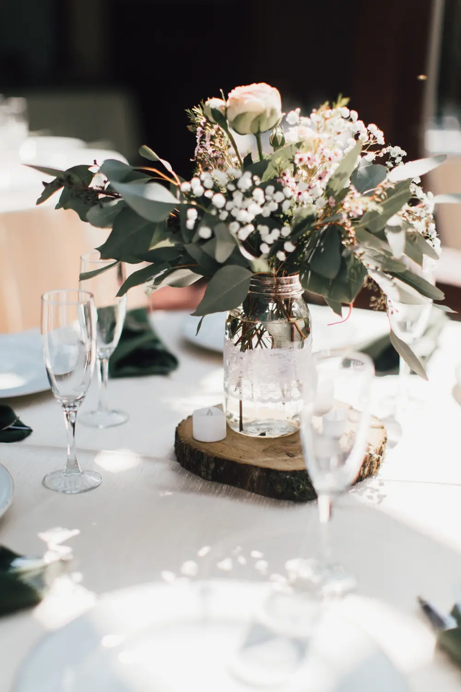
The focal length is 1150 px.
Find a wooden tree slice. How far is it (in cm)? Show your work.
Position in the image: (263, 462)
Opposite edges: (176, 457), (379, 463)
Apparent span = √((379 - 176)² + (463 - 457)²) = 203 px
Real span ≈ 20.4 cm
Distance from the camera = focal length × real span / apparent span = 1150 × 20.4 / 203 = 115.6 cm
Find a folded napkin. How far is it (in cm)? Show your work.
Position in the image: (419, 348)
Opposite edges: (374, 362), (448, 319)
Apparent span = √((448 - 374)² + (362 - 319)²) = 86 px
Real span ≈ 11.1 cm
Distance from the camera = focal length × real span / apparent span = 1150 × 11.1 / 86 = 148.4 cm
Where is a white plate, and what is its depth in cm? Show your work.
Position in the image: (321, 329)
Opposite edges: (182, 331), (388, 327)
Apparent span = √((388 - 182)² + (331 - 327)²) = 206 px
Real span ≈ 28.1 cm
Distance from the camera = focal length × real span / apparent span = 1150 × 28.1 / 206 = 156.9 cm
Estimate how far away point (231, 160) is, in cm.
117.9
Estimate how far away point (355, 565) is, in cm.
101.9
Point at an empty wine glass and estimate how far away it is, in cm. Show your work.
Position in the image: (333, 445)
Opposite edges: (325, 592), (339, 354)
Apparent span = √((339 - 325)² + (592 - 354)²) = 238 px
Real span ≈ 19.5 cm
Distance from the camera = focal length × real span / apparent span = 1150 × 19.5 / 238 = 94.2 cm
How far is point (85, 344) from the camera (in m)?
1.105
